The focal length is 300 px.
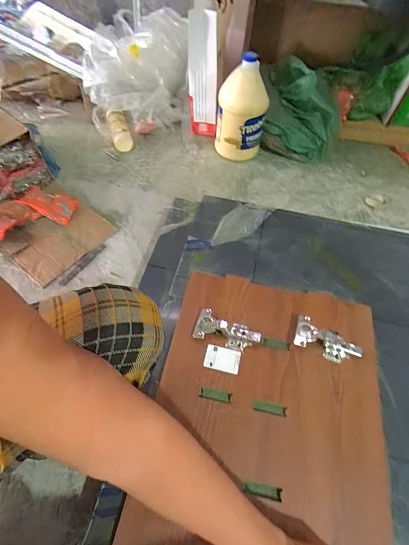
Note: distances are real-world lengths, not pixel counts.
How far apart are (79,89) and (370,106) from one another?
957mm

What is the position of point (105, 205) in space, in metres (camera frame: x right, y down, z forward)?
(-0.297, -0.202, 0.906)

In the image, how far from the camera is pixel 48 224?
785mm

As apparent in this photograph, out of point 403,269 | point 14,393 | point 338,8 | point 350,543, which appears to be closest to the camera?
point 14,393

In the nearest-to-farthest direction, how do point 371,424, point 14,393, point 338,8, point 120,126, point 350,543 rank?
point 14,393 < point 350,543 < point 371,424 < point 338,8 < point 120,126

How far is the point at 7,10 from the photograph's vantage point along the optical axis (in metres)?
1.08

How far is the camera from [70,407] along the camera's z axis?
22.5 centimetres

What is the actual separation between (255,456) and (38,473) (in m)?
0.38

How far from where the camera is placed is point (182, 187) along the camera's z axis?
35.01 inches

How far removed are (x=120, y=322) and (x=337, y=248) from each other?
529 millimetres

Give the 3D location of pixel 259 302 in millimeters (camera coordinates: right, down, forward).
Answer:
(105, 57, 582)

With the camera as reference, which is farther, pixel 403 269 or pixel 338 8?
pixel 338 8

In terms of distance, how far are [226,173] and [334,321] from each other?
0.59 meters

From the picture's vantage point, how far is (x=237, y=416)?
0.48 meters

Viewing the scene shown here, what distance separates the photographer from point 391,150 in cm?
98.6

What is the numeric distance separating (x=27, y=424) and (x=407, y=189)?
42.85 inches

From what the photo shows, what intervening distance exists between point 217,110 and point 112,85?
0.32m

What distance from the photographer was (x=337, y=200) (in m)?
0.88

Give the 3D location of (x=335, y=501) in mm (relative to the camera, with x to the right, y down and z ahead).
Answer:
(178, 311, 410)

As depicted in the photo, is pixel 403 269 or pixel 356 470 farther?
pixel 403 269

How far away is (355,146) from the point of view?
1.01 m

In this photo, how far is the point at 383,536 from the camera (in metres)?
0.38
